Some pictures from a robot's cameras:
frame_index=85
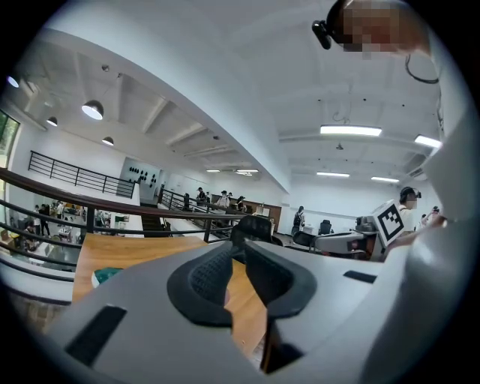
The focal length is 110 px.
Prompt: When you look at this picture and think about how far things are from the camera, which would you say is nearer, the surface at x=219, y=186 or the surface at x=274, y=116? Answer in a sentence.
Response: The surface at x=274, y=116 is nearer the lens.

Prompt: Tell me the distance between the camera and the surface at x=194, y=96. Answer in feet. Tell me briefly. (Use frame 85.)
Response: Somewhere near 3.5 feet.

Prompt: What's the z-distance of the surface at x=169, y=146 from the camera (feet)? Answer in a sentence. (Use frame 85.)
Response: It's roughly 17.8 feet from the lens.

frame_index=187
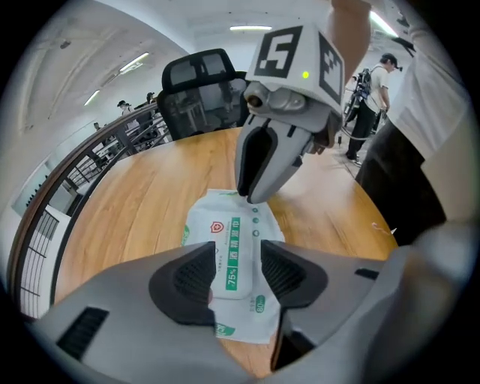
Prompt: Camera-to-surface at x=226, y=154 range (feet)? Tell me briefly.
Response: Maybe 1.1 feet.

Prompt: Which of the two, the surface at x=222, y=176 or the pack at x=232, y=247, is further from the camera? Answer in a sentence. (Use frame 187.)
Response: The surface at x=222, y=176 is farther.

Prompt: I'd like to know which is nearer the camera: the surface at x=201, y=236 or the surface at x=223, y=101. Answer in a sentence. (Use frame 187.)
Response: The surface at x=201, y=236 is the nearer one.

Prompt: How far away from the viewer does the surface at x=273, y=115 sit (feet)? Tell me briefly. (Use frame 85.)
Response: 9.0 feet, roughly.

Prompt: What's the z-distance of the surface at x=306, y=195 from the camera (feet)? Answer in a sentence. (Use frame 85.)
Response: Its depth is about 17.0 feet.

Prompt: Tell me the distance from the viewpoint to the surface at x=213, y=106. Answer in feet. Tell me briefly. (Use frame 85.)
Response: 4.3 feet from the camera.

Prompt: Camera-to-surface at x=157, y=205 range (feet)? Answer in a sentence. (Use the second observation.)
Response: The depth is 0.7 feet.

